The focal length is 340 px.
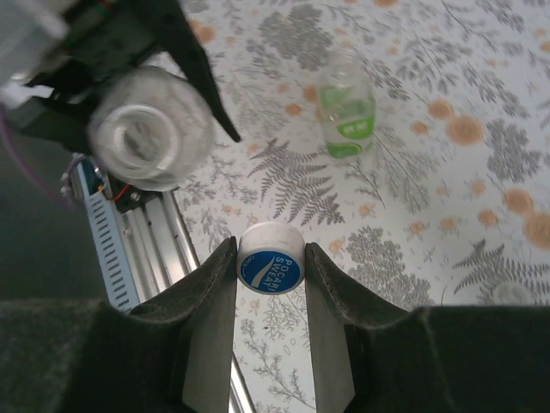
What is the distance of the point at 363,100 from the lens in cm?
33.8

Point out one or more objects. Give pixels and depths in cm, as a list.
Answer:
- green-tinted bottle (345, 107): 34.1 cm
- white bottle cap (271, 266): 13.7 cm

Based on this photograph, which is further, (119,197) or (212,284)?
(119,197)

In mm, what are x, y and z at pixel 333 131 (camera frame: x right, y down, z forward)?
(62, -80, 368)

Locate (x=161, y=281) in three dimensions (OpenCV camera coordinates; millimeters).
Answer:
(-151, 101, 444)

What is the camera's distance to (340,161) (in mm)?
447

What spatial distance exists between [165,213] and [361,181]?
0.27 metres

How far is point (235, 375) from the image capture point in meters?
0.38

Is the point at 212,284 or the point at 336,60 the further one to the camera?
the point at 336,60

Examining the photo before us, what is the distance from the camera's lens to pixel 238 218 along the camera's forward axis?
0.45 m

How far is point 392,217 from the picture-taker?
1.334 feet

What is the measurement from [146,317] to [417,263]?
0.37m

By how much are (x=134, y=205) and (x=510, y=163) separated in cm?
49.4

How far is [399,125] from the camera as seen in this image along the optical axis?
1.465ft

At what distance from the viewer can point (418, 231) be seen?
0.39 m

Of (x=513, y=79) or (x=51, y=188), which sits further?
(x=51, y=188)

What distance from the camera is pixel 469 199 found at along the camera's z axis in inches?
15.53

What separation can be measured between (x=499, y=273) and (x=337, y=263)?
173 millimetres
